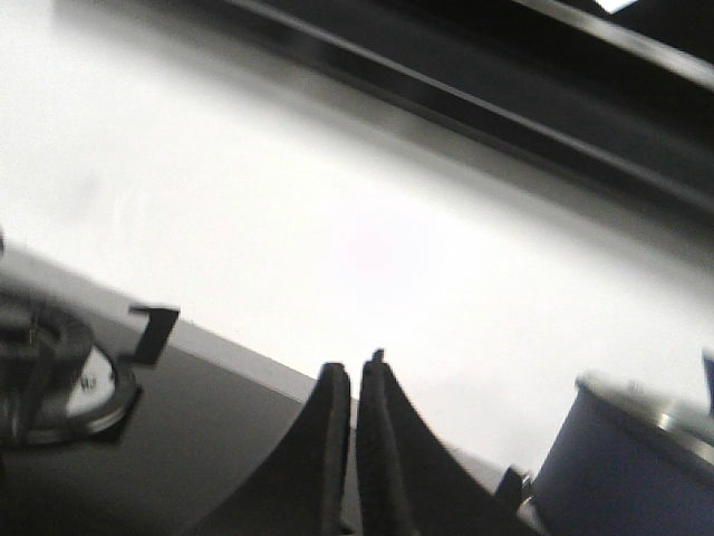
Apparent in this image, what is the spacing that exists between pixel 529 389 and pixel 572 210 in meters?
0.200

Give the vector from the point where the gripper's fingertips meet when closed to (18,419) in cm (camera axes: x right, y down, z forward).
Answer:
(-18.7, 6.3, 19.0)

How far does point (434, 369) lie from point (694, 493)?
349 millimetres

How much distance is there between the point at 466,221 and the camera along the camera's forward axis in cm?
59.6

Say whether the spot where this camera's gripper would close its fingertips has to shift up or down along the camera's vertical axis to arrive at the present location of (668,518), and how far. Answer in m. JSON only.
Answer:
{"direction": "down", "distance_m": 0.102}

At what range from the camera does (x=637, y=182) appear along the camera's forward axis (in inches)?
20.66

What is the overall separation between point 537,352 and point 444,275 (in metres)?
0.131

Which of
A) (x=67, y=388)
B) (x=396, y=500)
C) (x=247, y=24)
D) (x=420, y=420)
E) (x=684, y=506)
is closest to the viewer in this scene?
(x=396, y=500)

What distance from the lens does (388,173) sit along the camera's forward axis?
0.593m

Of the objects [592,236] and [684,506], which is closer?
[684,506]

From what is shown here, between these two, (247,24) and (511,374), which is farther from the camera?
(511,374)

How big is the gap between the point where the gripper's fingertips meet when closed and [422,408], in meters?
0.522

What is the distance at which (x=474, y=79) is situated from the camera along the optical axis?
51.9cm

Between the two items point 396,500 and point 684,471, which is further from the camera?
point 684,471

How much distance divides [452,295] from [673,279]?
234mm

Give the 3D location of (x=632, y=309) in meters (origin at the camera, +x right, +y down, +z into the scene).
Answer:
(0.295, 0.069, 0.596)

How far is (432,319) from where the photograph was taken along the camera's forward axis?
23.81 inches

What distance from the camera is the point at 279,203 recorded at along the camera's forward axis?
59.9 cm

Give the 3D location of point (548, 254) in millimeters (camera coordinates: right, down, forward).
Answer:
(206, 9, 596)

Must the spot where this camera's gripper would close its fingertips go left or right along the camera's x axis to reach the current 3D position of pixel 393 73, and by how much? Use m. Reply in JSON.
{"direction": "right", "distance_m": 0.034}

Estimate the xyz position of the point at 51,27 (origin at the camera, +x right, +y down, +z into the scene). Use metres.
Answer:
(-0.327, -0.234, 0.594)

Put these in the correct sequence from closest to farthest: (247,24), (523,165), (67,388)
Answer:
(67,388) < (247,24) < (523,165)

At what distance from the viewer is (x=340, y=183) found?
59.6 centimetres

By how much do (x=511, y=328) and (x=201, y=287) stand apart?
13.54 inches

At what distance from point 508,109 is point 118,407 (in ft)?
1.346

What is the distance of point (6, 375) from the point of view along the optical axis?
313 millimetres

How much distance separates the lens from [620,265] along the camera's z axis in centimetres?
59.4
